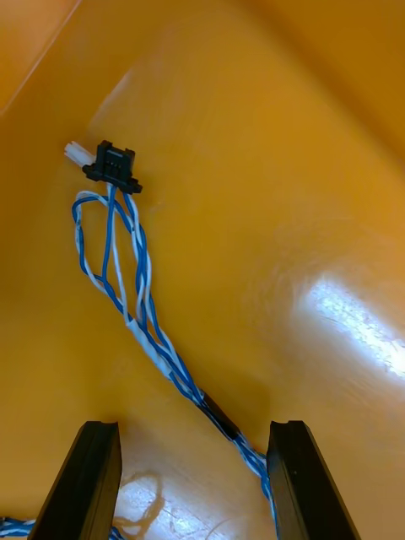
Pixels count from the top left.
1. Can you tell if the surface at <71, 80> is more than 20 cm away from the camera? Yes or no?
no
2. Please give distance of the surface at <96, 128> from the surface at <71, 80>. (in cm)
1.4 cm
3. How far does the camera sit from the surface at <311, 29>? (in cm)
8.3 cm
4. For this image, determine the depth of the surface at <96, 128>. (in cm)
9.2 cm
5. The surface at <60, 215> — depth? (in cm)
9.6 cm
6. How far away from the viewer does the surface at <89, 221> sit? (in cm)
9.6 cm
